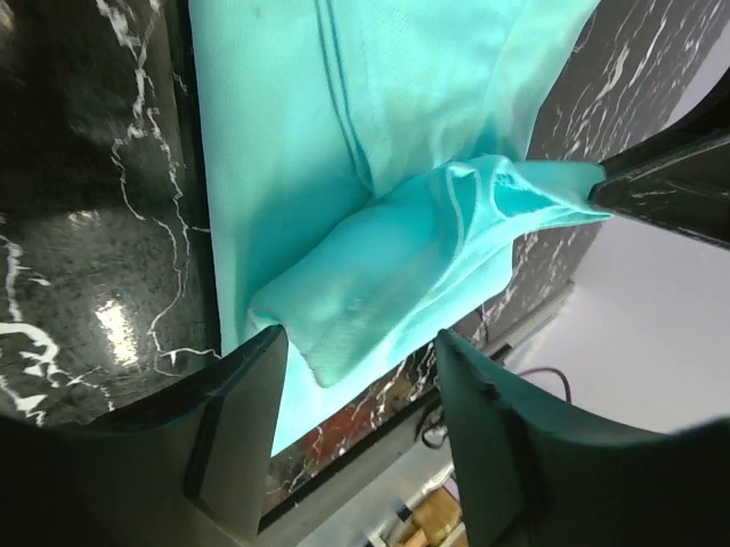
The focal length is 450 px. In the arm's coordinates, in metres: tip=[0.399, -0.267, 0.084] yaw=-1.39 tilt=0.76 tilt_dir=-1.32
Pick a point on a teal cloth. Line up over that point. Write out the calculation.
Teal cloth: pixel (373, 190)
Where the gripper would land: (263, 248)
Error right in the picture ≈ 0.056 m
Error up in the picture ≈ 0.003 m
Picture right, in the arm's axes = (cos(yaw), sin(yaw)) = (cos(-1.39), sin(-1.39)) = (0.180, -0.984)
Picture up, in the arm's axes = (-sin(yaw), cos(yaw)) = (0.984, 0.180)
Move = error right × picture right + error up × picture up = 0.056 × (0.180, -0.984) + 0.003 × (0.984, 0.180) = (0.013, -0.055) m
Target = tip + move = (0.399, -0.267) + (0.013, -0.055) = (0.412, -0.322) m
Distance to move = √(0.013² + (-0.055)²) = 0.057 m
Lined up before the move (within 0.02 m)? 0.057 ≥ 0.02, so no
